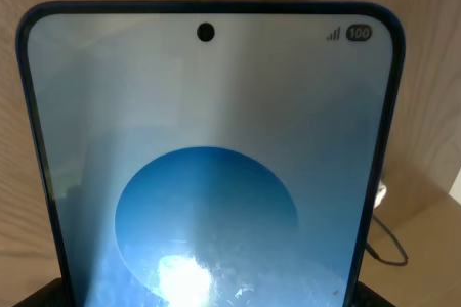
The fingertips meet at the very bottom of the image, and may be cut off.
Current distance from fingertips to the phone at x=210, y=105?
Approximately 6 centimetres.

